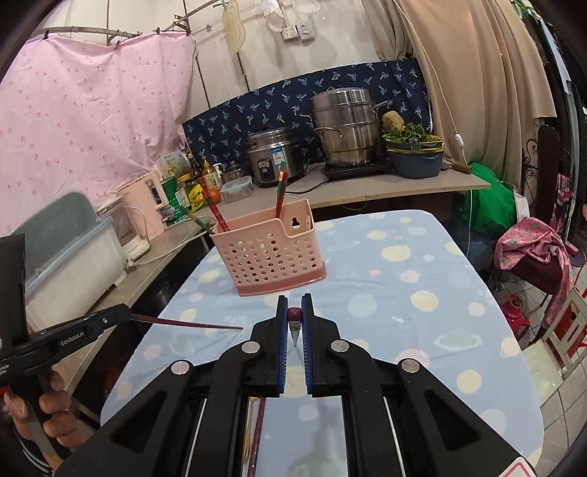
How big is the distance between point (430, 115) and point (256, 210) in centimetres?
97.9

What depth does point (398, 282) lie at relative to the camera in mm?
362

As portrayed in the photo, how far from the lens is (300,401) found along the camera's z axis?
234 mm

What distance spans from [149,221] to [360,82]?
119.9cm

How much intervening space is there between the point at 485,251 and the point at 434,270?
772 millimetres

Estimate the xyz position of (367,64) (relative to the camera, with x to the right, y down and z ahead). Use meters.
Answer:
(0.381, -0.954, 0.862)

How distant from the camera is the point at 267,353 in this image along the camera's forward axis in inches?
3.01

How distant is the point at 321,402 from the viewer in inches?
8.93

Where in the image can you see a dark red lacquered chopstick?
(190, 324)

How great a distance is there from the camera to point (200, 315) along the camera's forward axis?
16.79 inches

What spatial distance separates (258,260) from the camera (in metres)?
0.412

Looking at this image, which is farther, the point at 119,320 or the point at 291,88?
the point at 291,88

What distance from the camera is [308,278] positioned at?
1.415ft

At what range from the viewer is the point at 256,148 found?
3.134ft

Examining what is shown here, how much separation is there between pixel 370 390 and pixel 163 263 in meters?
0.637

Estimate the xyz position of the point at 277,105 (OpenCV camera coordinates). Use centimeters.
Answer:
(-9.3, -76.5, 105.8)

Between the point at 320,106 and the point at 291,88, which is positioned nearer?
the point at 320,106
